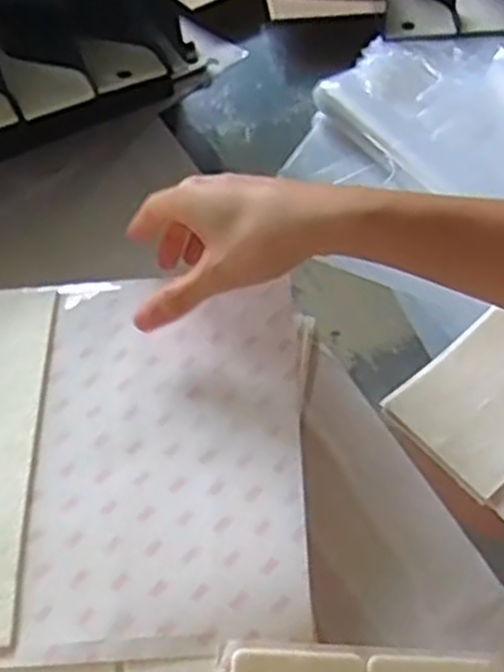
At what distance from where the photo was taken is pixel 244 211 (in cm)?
41.7

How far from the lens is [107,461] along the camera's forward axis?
0.43 m

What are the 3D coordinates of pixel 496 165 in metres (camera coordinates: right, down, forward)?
(0.177, -0.121, 0.573)

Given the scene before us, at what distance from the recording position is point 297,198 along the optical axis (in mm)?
410

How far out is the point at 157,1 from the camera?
1.954 feet

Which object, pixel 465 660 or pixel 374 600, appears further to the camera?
pixel 374 600

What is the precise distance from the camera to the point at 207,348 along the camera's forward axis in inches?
18.46

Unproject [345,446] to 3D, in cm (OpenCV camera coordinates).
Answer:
(5.8, 6.9, 47.8)

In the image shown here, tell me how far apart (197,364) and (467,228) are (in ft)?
0.56

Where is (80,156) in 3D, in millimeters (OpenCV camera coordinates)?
(-127, -132, 630)

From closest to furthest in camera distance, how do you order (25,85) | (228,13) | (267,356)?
(267,356)
(25,85)
(228,13)

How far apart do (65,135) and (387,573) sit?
419 millimetres

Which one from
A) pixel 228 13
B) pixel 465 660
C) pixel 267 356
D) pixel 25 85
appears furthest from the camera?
pixel 228 13

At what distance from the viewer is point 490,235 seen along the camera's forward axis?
386 mm

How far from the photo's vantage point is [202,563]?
0.39 m

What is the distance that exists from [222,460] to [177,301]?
3.59 inches

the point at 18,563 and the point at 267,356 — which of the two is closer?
the point at 18,563

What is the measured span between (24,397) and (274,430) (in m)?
0.14

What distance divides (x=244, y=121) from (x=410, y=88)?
0.13 meters

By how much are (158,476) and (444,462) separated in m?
0.17

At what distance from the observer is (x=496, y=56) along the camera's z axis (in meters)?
0.63

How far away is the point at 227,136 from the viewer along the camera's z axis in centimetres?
64.8
